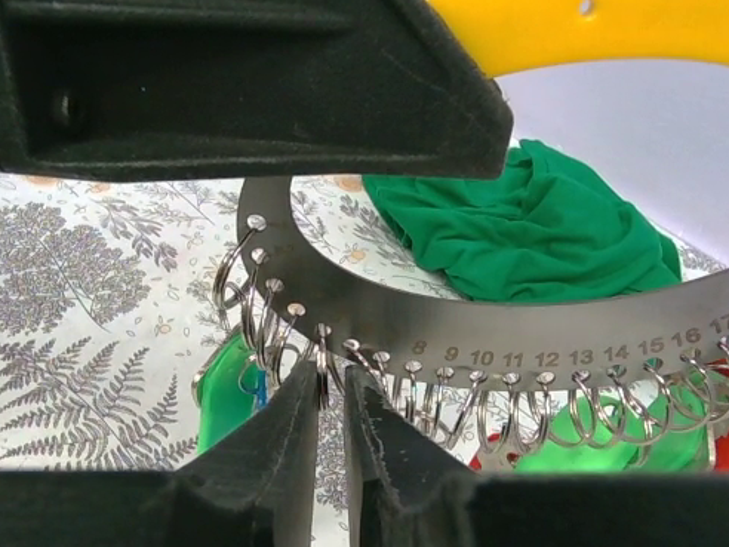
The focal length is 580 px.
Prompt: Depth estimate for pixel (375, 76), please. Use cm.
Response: Roughly 9.5 cm.

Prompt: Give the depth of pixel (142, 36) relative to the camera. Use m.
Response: Roughly 0.088 m.

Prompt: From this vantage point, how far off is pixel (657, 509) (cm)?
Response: Roughly 3.3 cm.

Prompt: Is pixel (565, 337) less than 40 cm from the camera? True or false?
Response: True.

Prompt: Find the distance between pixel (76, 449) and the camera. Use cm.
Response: Roughly 29.3 cm.

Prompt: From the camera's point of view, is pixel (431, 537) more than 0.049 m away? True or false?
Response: False.

